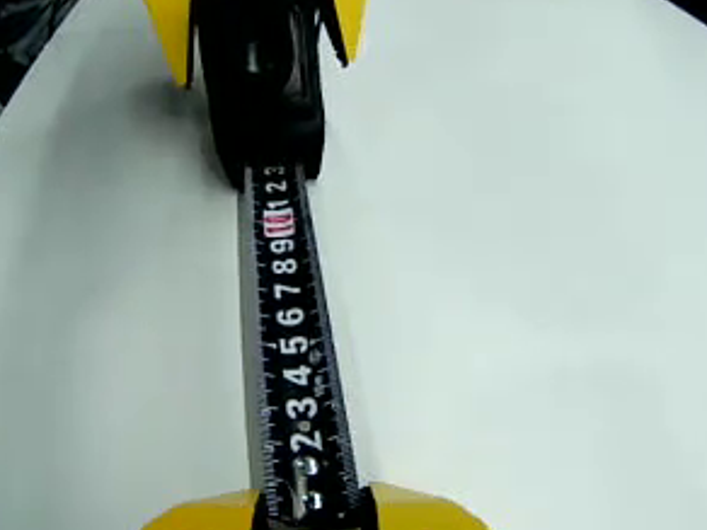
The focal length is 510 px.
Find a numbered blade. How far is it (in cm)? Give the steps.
Position in the image: (296, 388)
Edge pixels: (254, 353), (331, 343)
Size in pixels = sqrt((331 - 254)^2 + (353 - 343)^2) = 78 px
True size ≈ 2.2 cm
Distance from the camera = focal length * true size / size in pixels = 510 * 2.2 / 78 = 14.4 cm
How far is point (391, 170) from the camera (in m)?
0.211
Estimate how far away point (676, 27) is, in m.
0.326
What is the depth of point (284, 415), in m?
0.134
